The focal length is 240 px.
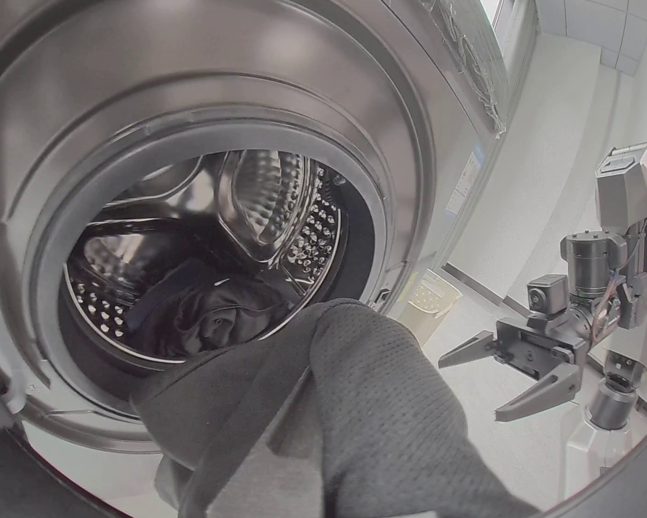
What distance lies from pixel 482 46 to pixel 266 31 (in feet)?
0.736

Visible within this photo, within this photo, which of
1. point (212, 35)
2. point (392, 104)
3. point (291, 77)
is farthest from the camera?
point (392, 104)

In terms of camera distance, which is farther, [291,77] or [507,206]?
[507,206]

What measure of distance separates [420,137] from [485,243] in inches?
92.63

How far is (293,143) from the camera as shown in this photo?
0.125 meters

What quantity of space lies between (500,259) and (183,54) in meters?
2.549

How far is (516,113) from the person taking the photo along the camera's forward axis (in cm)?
161.0

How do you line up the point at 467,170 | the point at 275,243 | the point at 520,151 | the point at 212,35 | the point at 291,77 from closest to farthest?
1. the point at 212,35
2. the point at 291,77
3. the point at 467,170
4. the point at 275,243
5. the point at 520,151

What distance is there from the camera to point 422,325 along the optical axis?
25.46 inches

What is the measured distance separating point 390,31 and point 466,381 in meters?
1.215

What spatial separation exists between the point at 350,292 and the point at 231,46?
0.873ft

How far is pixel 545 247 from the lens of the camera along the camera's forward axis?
172.1cm

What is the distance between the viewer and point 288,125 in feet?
0.390

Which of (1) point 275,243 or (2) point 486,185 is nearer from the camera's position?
(1) point 275,243

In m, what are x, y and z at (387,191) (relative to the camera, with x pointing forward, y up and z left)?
(0.205, 0.060, -0.057)

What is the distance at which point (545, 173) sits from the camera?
5.097ft

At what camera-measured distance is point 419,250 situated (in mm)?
307

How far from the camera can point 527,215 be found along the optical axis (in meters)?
1.720

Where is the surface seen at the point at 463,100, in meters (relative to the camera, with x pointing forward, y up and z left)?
(0.184, 0.155, -0.139)

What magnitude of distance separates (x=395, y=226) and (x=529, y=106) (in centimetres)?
262.7

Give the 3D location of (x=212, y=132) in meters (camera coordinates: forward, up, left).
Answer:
(0.097, 0.058, 0.053)

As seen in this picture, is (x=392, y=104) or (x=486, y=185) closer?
(x=392, y=104)

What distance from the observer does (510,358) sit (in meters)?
0.205
